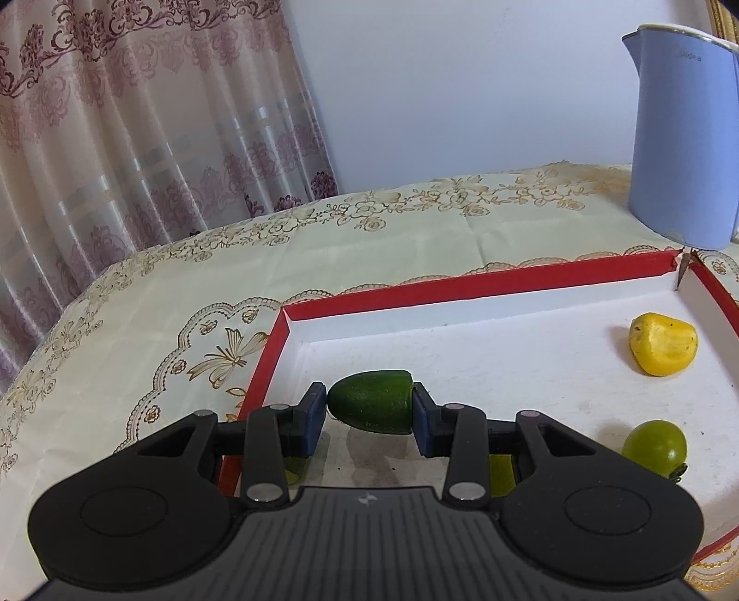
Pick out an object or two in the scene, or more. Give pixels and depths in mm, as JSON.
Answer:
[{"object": "green half-fruit", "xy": [371, 401], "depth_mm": 133}, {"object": "red tray", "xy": [461, 289], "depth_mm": 220}]

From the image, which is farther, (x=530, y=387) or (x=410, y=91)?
(x=410, y=91)

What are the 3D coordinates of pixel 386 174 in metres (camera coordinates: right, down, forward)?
(0.067, -0.454, 1.129)

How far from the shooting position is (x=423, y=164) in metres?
1.055

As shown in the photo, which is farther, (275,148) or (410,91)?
(275,148)

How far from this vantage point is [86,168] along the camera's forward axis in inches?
21.66

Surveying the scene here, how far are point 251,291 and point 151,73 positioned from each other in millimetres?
739

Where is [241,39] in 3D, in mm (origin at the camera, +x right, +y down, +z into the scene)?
(-382, -817, 772)

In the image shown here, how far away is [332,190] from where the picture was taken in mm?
1229

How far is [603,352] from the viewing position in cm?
17.8

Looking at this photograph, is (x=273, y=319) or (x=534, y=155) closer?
(x=273, y=319)

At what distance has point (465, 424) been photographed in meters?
0.090

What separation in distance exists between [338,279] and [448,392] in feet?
0.545

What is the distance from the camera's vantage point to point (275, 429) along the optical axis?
85 millimetres

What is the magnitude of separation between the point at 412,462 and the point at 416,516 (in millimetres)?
116

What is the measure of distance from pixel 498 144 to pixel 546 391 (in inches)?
38.50

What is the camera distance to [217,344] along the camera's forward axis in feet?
0.925

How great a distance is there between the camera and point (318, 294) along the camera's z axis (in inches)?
12.05
